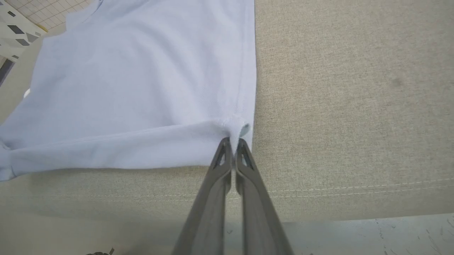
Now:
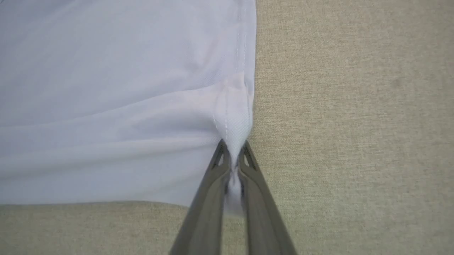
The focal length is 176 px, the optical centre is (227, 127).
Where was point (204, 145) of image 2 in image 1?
[221, 63]
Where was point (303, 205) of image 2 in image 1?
[285, 92]
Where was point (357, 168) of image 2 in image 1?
[321, 66]
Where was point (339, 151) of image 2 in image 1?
[308, 58]
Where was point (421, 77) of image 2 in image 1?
[364, 14]
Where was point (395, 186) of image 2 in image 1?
[349, 74]
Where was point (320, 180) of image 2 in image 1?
[296, 75]
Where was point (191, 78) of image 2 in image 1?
[213, 34]
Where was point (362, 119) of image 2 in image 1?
[322, 40]
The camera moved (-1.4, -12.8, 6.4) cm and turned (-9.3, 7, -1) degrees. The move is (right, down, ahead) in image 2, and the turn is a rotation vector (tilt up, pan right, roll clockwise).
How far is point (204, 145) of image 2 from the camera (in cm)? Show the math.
Match in image 1: (221, 63)
Lens distortion: small
Corrected for the turn = (221, 63) rotated by (9.3, -7, 1) degrees = (199, 27)
Shift in y = 27 − 145 = -118 px
Pixels from centre = 27 − 127 = -100 px
Depth = (focal length × move down − pixels from centre × move ahead) / shift = (176 × (-12.8) − (-100) × 6.4) / (-118) = (-2252.8 − (-640)) / (-118) = -1612.8 / (-118) = 13.7 cm
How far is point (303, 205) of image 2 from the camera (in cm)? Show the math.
Match in image 1: (285, 92)
Lens distortion: small
Corrected for the turn = (285, 92) rotated by (9.3, -7, 1) degrees = (265, 64)
Shift in y = 64 − 205 = -141 px
Pixels from centre = 64 − 127 = -63 px
Depth = (focal length × move down − pixels from centre × move ahead) / shift = (176 × (-12.8) − (-63) × 6.4) / (-141) = (-2252.8 − (-403.2)) / (-141) = -1849.6 / (-141) = 13.1 cm
